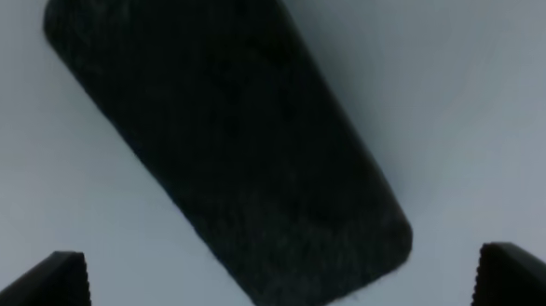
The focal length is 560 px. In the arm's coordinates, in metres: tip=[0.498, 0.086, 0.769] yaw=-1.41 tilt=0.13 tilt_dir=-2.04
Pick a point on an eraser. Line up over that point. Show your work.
Eraser: at (227, 106)
Going straight down, the gripper lands at: (270, 194)
Gap right in the image ~ -0.010 m
Gap up in the image ~ 0.025 m
Image right, in the arm's axes = (cos(yaw), sin(yaw)) = (cos(-1.41), sin(-1.41)) = (0.160, -0.987)
Image up, in the arm's axes = (-sin(yaw), cos(yaw)) = (0.987, 0.160)
Move = gap right * image right + gap up * image up = -0.010 * (0.160, -0.987) + 0.025 * (0.987, 0.160) = (0.023, 0.014) m
Goal = tip + move = (0.498, 0.086) + (0.023, 0.014) = (0.521, 0.100) m
Length of the move = sqrt(0.023**2 + 0.014**2) = 0.027 m
Lined up before the move (within 0.02 m)? 0.027 >= 0.02, so no
